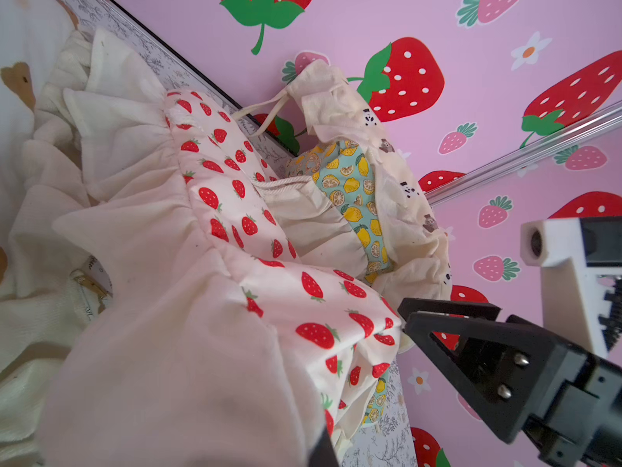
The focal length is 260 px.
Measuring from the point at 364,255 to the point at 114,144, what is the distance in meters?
0.286

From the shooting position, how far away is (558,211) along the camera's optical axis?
25.15 inches

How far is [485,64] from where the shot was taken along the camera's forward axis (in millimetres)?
530

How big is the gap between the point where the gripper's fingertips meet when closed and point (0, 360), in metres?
0.209

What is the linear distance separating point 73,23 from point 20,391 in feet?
1.181

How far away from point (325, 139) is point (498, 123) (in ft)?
1.603

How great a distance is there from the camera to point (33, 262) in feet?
0.589

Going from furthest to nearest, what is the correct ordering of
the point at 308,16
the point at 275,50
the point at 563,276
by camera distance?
the point at 275,50
the point at 308,16
the point at 563,276

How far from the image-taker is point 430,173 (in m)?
0.768

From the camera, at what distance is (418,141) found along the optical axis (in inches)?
26.58

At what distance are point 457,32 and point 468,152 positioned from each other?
0.304m

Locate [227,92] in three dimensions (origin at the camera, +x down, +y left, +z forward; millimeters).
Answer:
(-276, 177, 545)

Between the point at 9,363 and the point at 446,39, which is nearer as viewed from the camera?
the point at 9,363

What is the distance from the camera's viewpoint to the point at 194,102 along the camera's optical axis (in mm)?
302

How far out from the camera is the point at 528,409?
13.5 cm

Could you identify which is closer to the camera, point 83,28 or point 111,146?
point 111,146

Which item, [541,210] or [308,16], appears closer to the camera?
[308,16]

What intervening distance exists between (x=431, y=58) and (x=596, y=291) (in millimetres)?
506

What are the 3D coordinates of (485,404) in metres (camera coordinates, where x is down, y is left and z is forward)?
(0.092, -0.100, 0.151)

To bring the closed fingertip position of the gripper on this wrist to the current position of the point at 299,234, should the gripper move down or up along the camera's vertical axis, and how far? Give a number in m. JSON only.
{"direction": "up", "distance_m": 0.051}

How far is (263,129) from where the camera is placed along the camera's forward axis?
1.703 ft

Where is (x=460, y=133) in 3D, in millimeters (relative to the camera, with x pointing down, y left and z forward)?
(-227, -361, 657)

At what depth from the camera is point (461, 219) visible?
77.0cm

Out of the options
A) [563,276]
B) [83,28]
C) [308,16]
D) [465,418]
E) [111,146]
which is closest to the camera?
[563,276]

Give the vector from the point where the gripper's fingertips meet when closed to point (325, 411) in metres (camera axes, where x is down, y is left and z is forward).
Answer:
(0.015, -0.010, 0.011)

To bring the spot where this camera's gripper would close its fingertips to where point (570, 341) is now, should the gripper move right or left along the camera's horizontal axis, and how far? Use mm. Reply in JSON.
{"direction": "right", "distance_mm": 145}

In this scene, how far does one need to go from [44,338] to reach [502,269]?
2.751 ft
